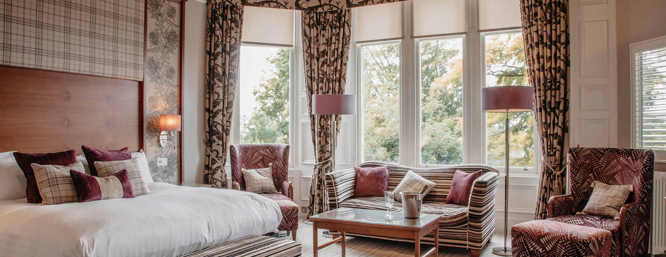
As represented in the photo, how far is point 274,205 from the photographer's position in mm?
3613

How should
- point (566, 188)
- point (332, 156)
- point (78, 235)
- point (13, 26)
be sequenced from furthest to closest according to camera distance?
1. point (332, 156)
2. point (566, 188)
3. point (13, 26)
4. point (78, 235)

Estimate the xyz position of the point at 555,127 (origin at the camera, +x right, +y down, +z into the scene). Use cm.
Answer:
(235, -1, 454)

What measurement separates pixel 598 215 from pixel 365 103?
3019mm

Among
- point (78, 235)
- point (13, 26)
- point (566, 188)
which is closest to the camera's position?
point (78, 235)

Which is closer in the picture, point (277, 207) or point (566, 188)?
point (277, 207)

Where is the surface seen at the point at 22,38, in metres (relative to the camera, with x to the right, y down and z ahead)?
(-2.59, -0.75, 3.59)

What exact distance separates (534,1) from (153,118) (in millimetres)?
4347

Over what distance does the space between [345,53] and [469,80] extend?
1.56m

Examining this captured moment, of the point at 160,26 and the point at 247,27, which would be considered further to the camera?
the point at 247,27

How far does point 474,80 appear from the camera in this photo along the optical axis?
5141 mm

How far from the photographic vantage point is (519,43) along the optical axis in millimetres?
5008

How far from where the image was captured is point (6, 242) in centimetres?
251

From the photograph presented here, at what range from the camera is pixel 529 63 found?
469cm

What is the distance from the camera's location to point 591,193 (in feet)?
12.7

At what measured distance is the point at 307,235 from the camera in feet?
15.9

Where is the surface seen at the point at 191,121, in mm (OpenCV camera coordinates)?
(-1722, -87, 5246)

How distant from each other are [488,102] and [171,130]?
327 cm

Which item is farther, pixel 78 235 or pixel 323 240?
pixel 323 240

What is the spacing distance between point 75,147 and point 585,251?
4278mm

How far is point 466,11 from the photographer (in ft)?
17.1

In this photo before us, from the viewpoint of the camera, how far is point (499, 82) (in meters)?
5.09

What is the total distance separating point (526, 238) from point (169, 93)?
391 cm
